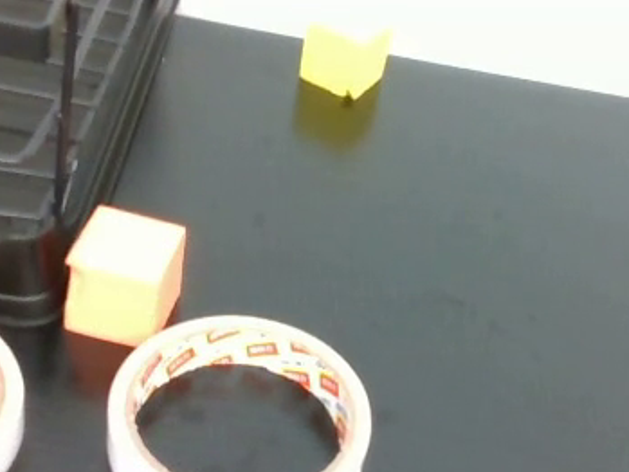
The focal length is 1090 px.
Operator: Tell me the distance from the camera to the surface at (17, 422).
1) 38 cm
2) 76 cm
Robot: 1) 38 cm
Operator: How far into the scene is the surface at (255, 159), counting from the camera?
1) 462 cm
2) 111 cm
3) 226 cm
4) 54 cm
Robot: 4) 54 cm
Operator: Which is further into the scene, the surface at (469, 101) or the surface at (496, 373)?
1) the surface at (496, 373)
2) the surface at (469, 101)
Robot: 2) the surface at (469, 101)
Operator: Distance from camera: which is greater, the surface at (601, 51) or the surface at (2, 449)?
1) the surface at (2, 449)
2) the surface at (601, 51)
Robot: 2) the surface at (601, 51)
